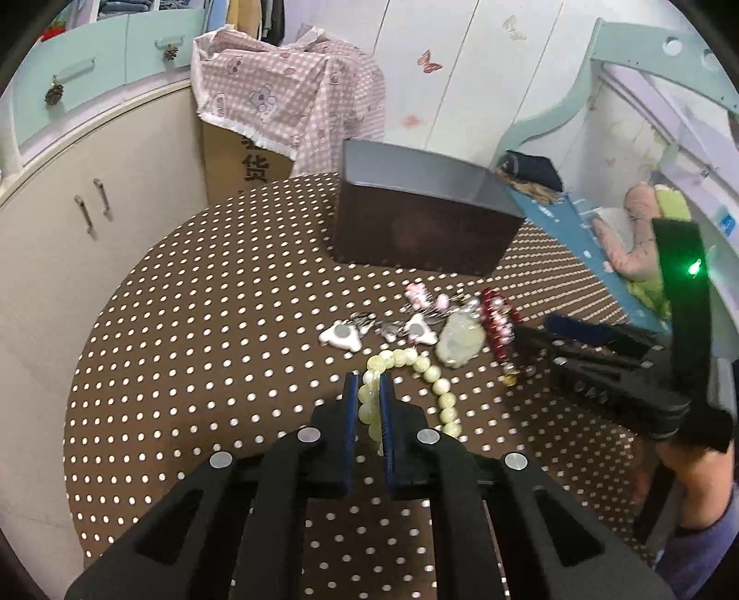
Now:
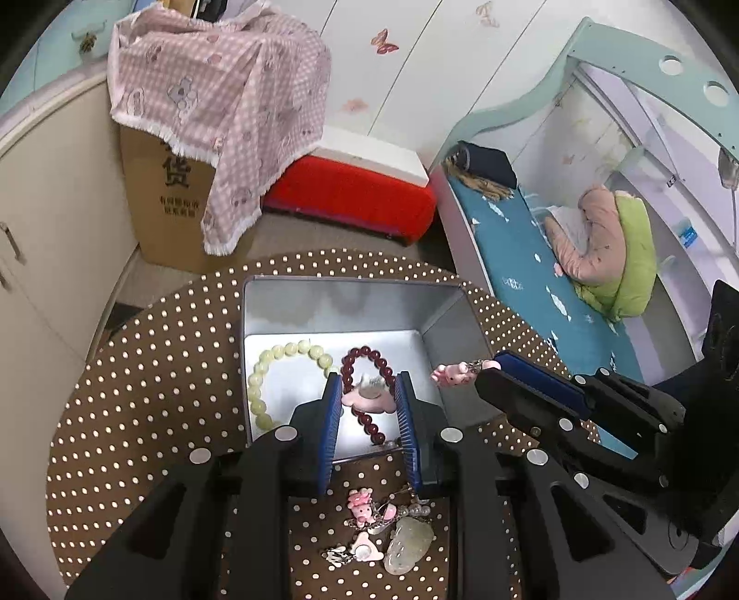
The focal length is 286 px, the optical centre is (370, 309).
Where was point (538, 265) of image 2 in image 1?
[588, 261]
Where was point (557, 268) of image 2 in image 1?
[607, 265]
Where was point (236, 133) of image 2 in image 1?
[312, 130]
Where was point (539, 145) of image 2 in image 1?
[581, 150]
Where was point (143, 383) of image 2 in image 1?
[253, 217]
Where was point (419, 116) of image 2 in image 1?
[469, 128]
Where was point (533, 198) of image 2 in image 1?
[582, 203]
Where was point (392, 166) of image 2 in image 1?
hidden
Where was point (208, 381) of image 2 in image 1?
[305, 219]
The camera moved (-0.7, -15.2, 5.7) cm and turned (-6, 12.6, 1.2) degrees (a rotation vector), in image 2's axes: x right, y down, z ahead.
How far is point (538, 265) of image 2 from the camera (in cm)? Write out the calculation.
In image 1: (588, 261)
Lens distortion: too large to triangulate
Depth ≈ 105.4 cm
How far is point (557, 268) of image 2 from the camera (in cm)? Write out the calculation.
In image 1: (607, 265)
Lens distortion: too large to triangulate
Depth ≈ 113.7 cm
